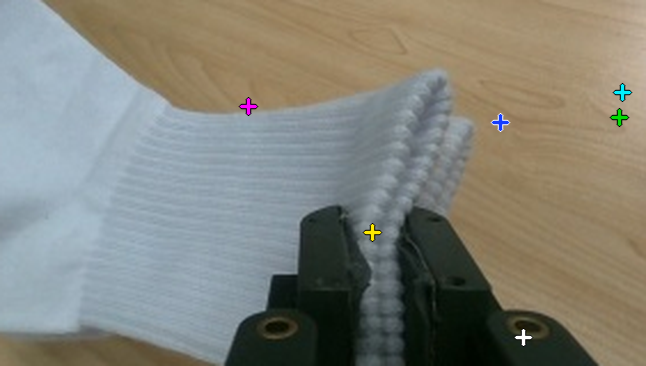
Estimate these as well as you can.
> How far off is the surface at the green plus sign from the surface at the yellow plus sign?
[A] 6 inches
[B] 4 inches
[A] 6 inches
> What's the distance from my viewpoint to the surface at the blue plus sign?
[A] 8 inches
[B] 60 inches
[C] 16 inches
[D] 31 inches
[A] 8 inches
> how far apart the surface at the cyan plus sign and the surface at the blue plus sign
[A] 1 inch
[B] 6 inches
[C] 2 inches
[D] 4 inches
[C] 2 inches
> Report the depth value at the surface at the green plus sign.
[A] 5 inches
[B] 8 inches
[B] 8 inches
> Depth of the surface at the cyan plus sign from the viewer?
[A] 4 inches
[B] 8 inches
[B] 8 inches
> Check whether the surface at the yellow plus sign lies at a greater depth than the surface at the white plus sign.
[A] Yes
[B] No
[A] Yes
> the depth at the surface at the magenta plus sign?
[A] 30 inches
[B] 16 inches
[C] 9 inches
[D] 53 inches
[C] 9 inches
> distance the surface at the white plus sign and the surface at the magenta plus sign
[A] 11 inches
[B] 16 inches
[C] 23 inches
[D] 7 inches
[D] 7 inches
